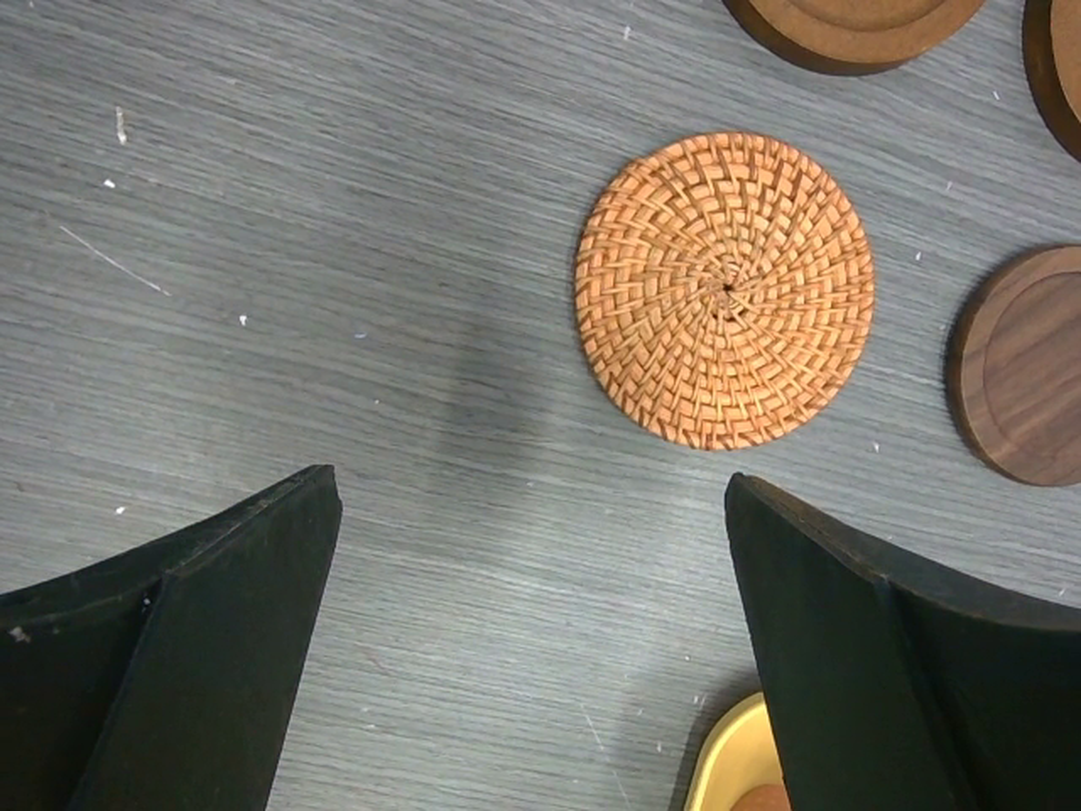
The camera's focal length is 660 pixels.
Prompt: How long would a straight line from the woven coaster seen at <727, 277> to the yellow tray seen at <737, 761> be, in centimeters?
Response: 17.3 centimeters

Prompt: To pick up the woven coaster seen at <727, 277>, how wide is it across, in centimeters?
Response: 10.5 centimeters

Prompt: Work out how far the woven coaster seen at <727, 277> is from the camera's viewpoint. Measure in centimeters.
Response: 22.3 centimeters

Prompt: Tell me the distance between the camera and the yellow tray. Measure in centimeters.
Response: 23.8 centimeters

